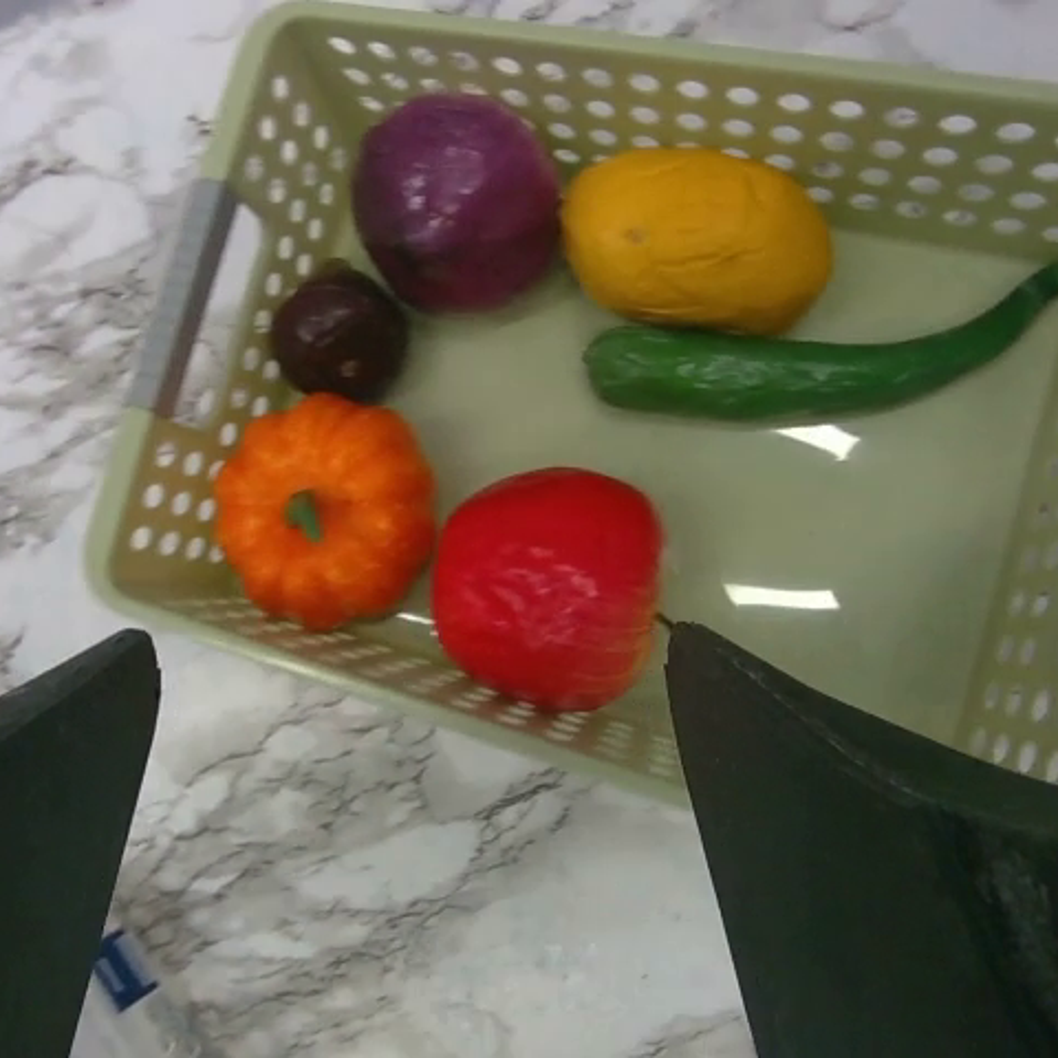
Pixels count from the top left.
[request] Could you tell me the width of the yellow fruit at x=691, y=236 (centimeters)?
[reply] About 5.3 centimeters.
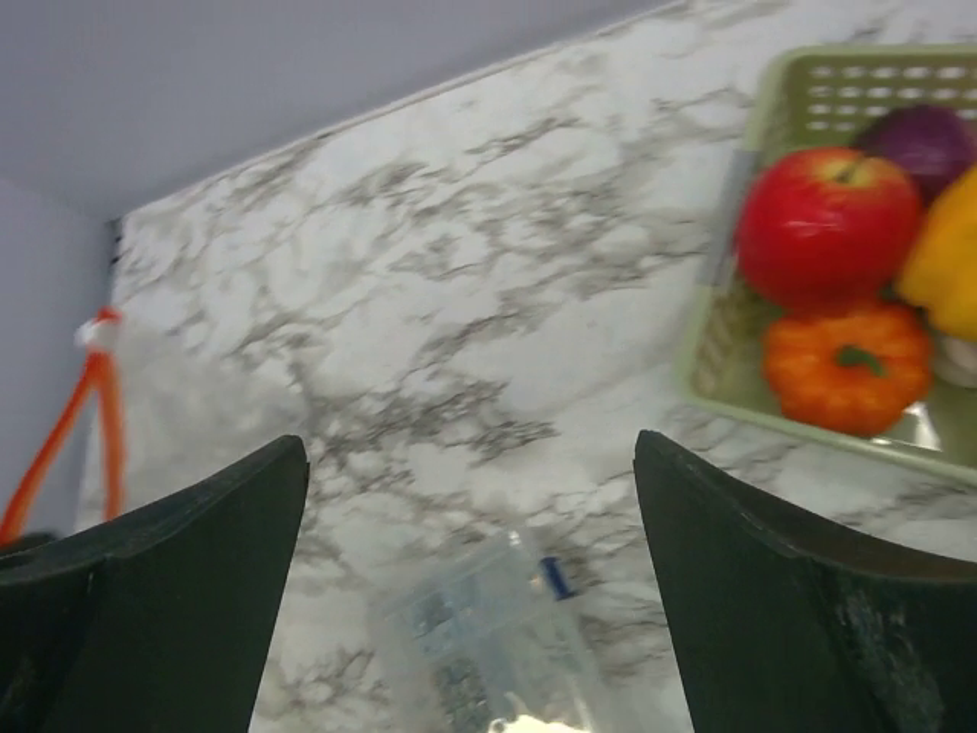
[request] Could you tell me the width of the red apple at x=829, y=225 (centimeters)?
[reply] About 7.4 centimeters.
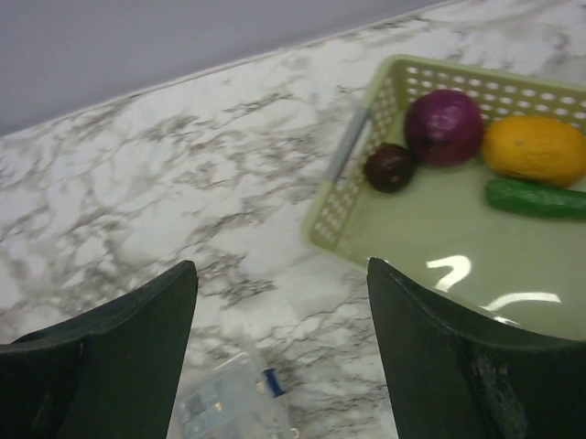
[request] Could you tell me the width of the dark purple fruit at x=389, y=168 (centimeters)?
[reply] About 5.1 centimeters.
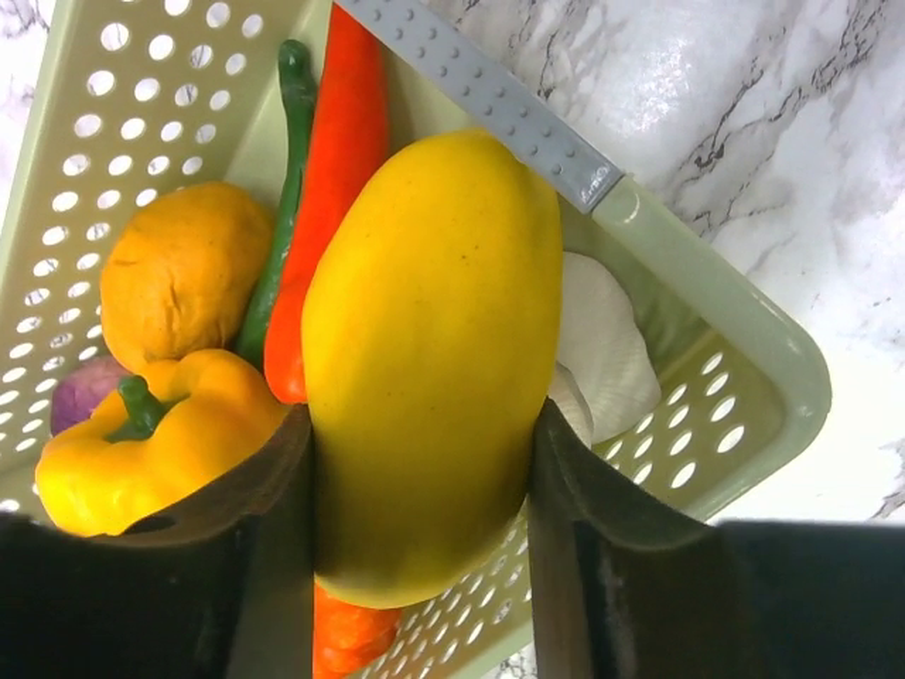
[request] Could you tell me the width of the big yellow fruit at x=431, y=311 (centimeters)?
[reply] About 5.4 centimeters.
